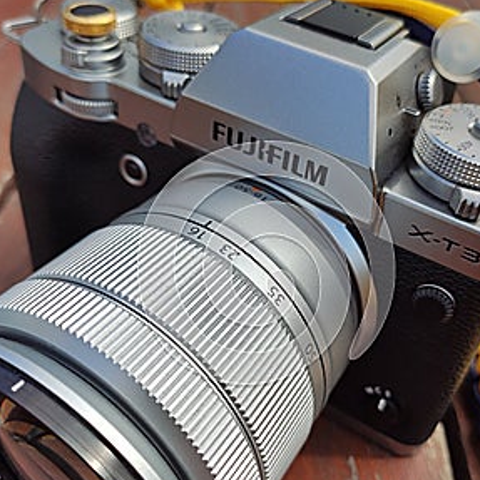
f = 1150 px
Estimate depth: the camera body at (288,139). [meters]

0.252

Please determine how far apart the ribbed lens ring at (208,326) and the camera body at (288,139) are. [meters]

0.047

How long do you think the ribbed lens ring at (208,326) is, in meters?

0.059

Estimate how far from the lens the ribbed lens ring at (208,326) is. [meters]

0.235

